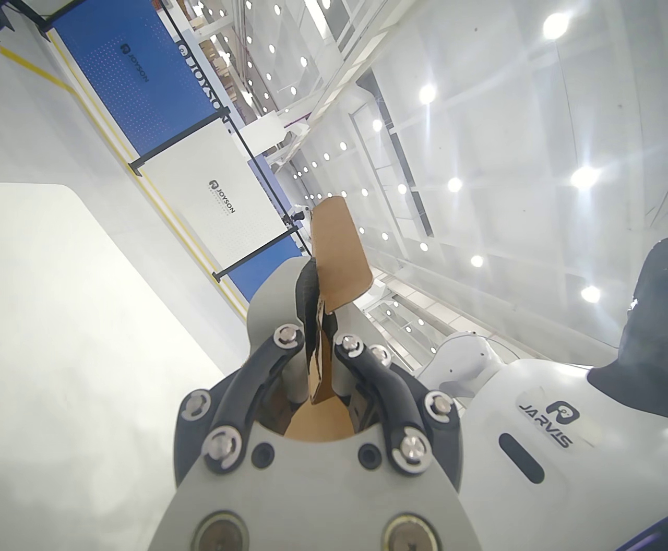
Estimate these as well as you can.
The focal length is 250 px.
The range from the camera to the spot at (244, 275) is 3.08 m.
The camera depth at the spot at (489, 177) is 3.82 m.
The range from the camera to the spot at (255, 79) is 6.64 m.
The camera depth at the spot at (435, 172) is 4.62 m.
